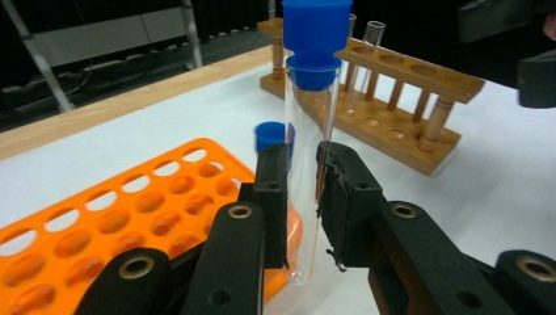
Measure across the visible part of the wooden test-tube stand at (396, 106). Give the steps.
Real size ≈ 9.1 cm
Endpoints: (382, 151), (413, 58)
Apparent size = √((413 - 382)² + (151 - 58)²) = 98 px
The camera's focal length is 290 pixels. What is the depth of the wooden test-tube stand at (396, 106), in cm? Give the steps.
Distance from the camera = focal length · real size / apparent size = 290 · 9.1 / 98 = 26.9 cm
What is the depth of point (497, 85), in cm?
40.6
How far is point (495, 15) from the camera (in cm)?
19.3
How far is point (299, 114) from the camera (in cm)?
6.9
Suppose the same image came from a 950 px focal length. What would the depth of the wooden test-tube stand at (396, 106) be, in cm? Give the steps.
Distance from the camera = focal length · real size / apparent size = 950 · 9.1 / 98 = 88.2 cm
